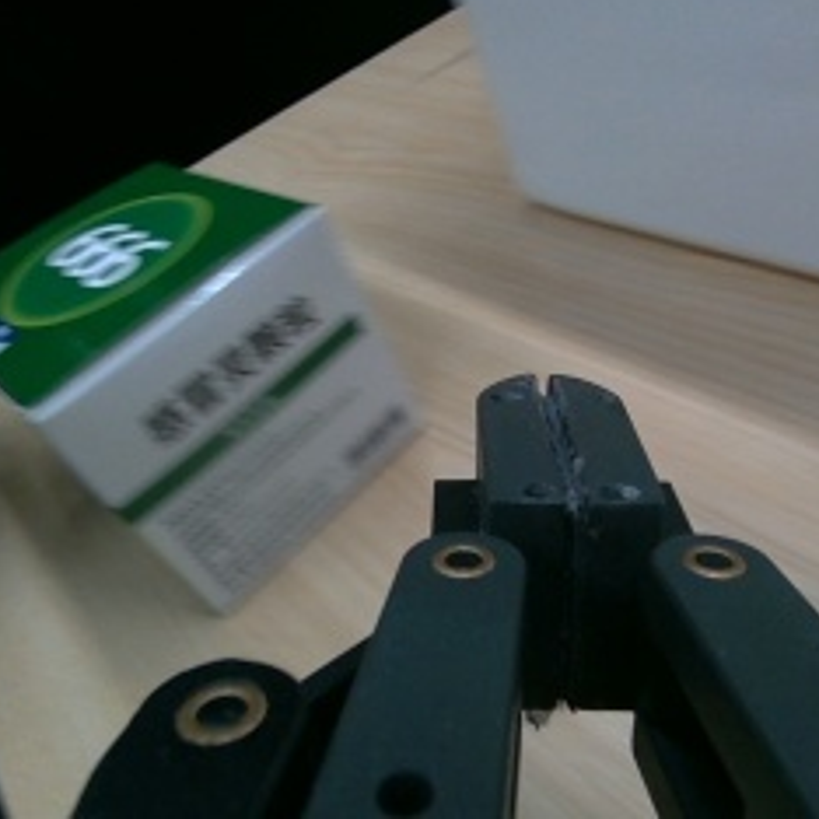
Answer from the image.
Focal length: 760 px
the carton seen at (x=180, y=355) maximum length - 4.3 inches.
the carton seen at (x=180, y=355) aperture needed - 2.9 inches.
depth reading for the carton seen at (x=180, y=355) - 6.2 inches.
